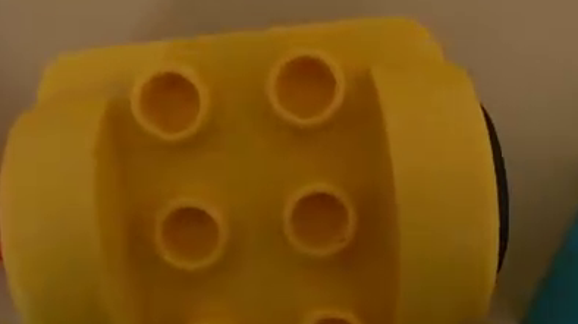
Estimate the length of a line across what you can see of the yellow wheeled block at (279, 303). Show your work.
Physical span ≈ 5.4 cm
Opposite edges: (22, 311), (488, 297)
Apparent span = √((488 - 22)² + (311 - 297)²) = 466 px
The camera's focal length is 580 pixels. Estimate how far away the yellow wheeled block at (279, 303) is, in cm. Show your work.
Distance = focal length · physical span / apparent span = 580 · 5.4 / 466 = 6.7 cm
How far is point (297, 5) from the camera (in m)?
0.089
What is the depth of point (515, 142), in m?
0.094
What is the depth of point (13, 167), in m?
0.063
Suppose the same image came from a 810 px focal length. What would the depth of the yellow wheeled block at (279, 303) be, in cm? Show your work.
Distance = focal length · physical span / apparent span = 810 · 5.4 / 466 = 9.4 cm
